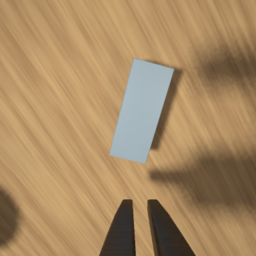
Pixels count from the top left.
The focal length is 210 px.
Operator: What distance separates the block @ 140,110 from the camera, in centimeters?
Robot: 14.0 cm
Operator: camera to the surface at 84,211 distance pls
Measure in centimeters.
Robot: 19.5 cm
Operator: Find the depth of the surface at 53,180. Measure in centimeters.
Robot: 18.6 cm
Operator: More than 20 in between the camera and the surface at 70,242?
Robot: No
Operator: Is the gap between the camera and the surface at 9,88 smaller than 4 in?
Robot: No
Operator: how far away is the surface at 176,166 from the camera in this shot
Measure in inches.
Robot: 7.2 in
